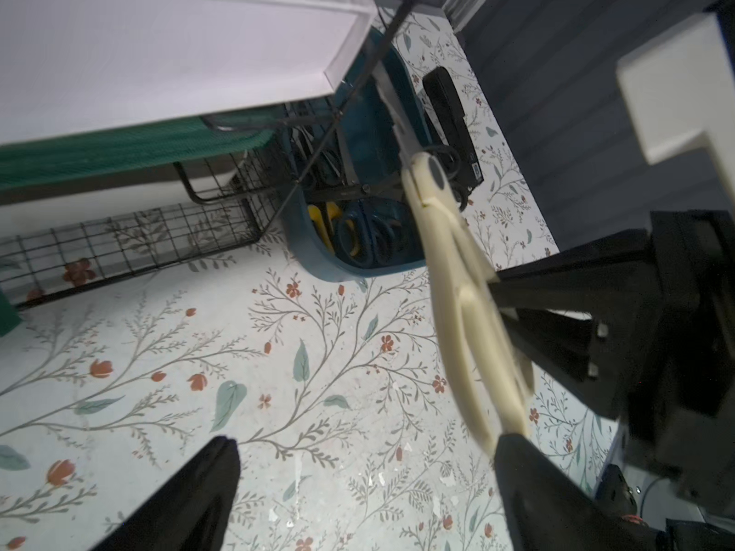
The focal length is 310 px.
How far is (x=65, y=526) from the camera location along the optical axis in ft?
0.547

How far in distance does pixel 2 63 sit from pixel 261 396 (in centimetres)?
21.2

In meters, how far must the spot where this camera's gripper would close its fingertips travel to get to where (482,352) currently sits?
0.063

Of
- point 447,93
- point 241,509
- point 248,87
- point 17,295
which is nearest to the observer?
point 248,87

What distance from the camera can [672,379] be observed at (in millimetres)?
109

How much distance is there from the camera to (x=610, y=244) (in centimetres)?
14.0

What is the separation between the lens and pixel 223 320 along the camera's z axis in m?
0.236

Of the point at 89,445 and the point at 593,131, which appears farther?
the point at 593,131

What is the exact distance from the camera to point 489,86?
2.001 ft

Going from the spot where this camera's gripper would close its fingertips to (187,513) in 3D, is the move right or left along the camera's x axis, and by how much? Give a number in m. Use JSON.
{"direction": "left", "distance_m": 0.040}

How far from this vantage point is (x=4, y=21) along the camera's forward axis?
6.5 centimetres

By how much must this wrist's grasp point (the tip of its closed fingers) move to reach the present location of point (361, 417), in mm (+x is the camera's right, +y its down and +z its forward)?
(-5, 68, 180)

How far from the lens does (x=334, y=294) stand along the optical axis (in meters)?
0.293

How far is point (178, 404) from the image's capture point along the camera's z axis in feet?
0.680

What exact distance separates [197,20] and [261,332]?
19.9 cm

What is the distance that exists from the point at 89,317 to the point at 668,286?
11.65 inches

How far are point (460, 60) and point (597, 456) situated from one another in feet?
2.041

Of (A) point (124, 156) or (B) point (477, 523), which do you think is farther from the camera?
(B) point (477, 523)

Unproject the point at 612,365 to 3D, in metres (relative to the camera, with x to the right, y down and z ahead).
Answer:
(0.100, 0.035, 0.128)

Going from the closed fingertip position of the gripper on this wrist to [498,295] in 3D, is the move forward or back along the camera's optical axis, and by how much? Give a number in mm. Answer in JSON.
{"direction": "forward", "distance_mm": 63}

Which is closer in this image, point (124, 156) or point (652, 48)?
point (652, 48)

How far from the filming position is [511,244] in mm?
476

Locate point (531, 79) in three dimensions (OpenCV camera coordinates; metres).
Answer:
(0.294, -0.330, 0.560)

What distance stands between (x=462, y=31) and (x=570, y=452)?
0.709 meters

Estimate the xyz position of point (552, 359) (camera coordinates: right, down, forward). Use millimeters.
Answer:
(90, 38, 152)

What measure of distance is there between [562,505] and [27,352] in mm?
263

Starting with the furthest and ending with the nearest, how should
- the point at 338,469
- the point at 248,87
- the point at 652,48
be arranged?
the point at 338,469 > the point at 248,87 > the point at 652,48
